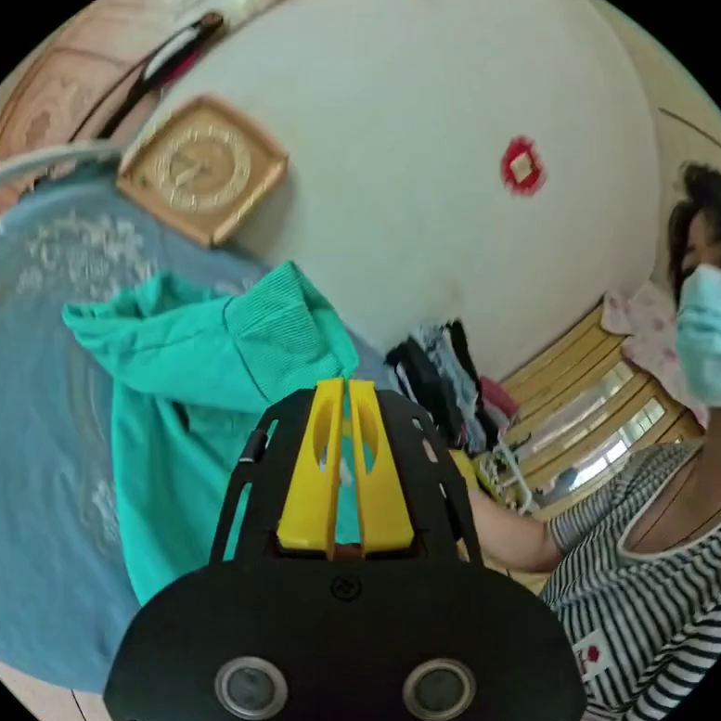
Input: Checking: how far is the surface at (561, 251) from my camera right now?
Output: 1.36 m
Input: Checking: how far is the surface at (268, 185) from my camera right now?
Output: 0.70 m
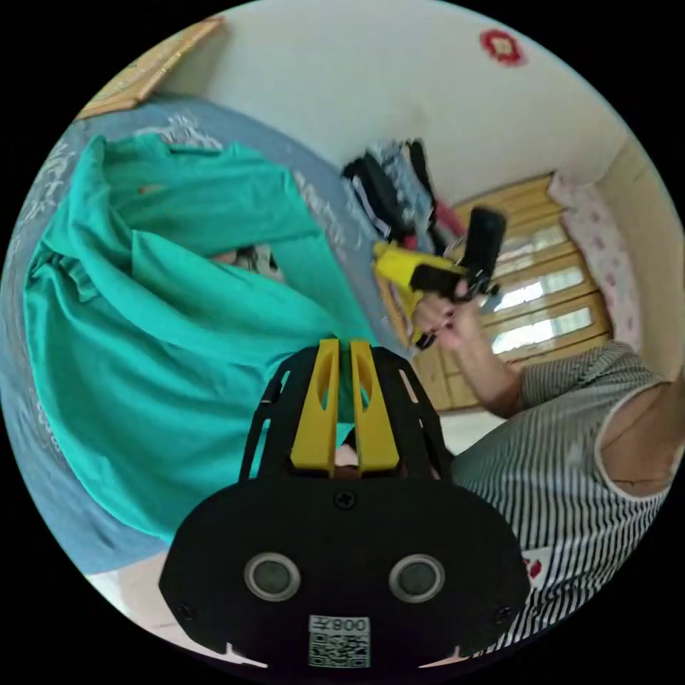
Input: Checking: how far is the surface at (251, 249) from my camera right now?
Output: 0.33 m
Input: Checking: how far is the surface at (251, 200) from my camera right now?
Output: 0.34 m
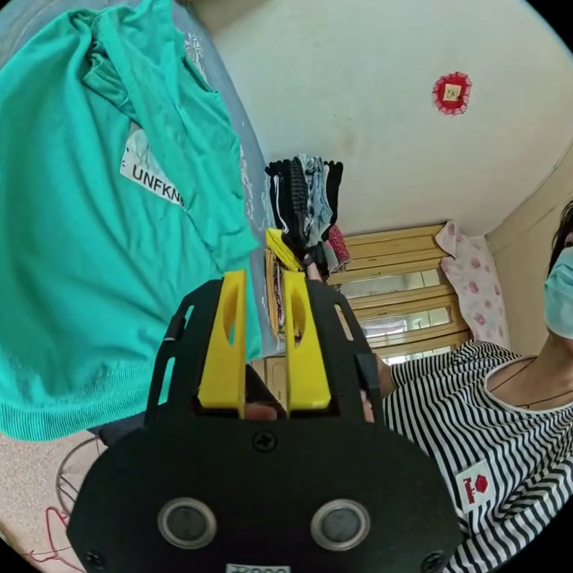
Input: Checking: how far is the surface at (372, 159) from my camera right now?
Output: 1.27 m
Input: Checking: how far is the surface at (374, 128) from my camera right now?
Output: 1.01 m
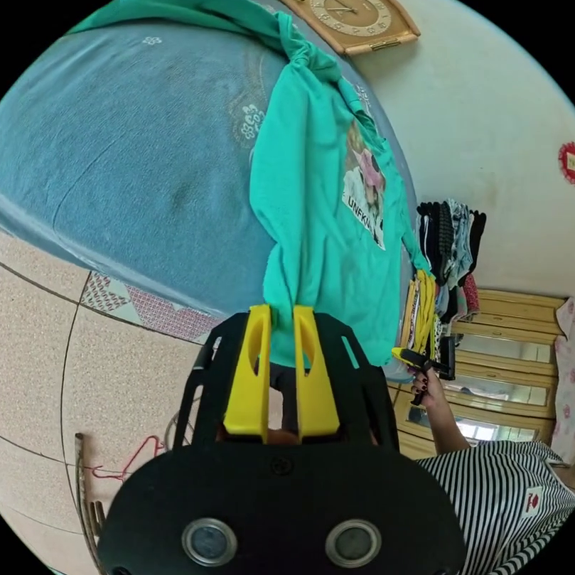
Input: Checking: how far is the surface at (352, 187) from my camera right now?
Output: 0.31 m
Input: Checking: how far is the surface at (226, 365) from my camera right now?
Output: 0.08 m
